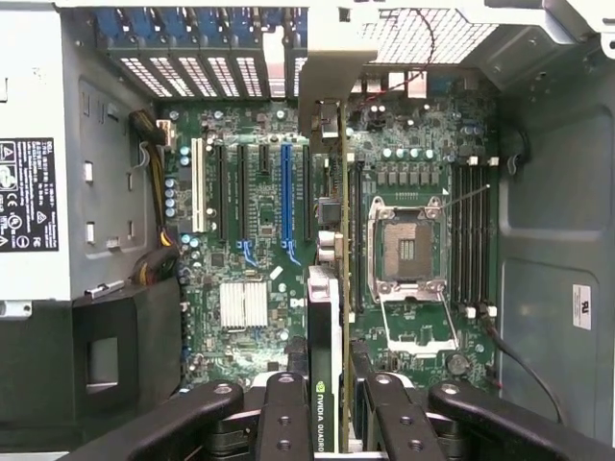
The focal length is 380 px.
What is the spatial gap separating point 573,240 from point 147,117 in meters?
0.331

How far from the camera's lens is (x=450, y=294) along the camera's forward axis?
1.213 ft

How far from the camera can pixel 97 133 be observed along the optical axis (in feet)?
0.820

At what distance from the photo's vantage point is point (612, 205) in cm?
23.3

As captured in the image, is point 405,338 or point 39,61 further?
point 405,338

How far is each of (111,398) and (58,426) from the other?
1.19 inches

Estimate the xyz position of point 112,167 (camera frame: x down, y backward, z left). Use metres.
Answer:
(-0.049, -0.271, 0.140)

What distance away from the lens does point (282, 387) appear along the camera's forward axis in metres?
0.103

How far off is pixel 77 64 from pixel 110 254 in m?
0.124

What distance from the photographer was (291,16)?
0.236 m

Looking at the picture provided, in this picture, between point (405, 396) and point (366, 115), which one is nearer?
point (405, 396)

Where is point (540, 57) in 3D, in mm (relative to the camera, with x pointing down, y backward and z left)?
(-122, -256, -160)

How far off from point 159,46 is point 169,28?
0.016 m

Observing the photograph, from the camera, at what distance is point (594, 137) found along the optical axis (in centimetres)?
25.0

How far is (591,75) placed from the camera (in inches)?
9.82

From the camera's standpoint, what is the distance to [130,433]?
0.258 feet

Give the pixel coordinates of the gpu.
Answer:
(326,327)

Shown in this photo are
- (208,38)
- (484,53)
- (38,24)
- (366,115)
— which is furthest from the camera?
(366,115)
